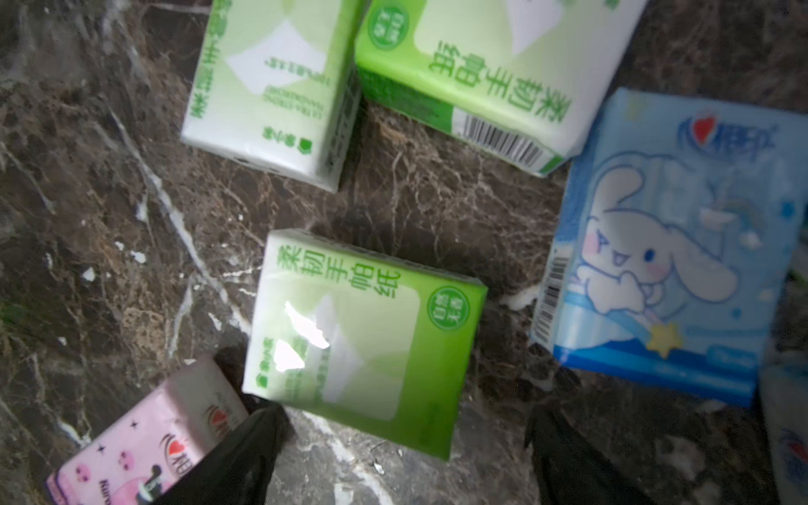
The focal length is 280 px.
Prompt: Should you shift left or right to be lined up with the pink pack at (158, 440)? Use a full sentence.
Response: Horizontally, the pink pack at (158, 440) is offset from the gripper to the left.

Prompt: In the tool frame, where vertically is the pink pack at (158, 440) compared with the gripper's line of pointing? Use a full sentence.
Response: In the gripper's own frame, the pink pack at (158, 440)'s up/down displacement from the approach line is 0.5 in down.

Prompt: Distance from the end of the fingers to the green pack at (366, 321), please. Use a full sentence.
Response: The green pack at (366, 321) lies roughly 1.4 in from the fingertips.

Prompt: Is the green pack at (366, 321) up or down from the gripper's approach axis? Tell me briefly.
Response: Move the gripper up.

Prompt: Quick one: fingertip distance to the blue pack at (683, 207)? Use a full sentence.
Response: The gap between the jaw tips and the blue pack at (683, 207) is about 3.9 in.

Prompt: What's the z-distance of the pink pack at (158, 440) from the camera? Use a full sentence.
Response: The z-distance from the camera to the pink pack at (158, 440) is 4.1 in.

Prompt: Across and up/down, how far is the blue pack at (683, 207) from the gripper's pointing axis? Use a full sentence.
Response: It's 2.8 in right and 2.6 in up in the gripper's frame.

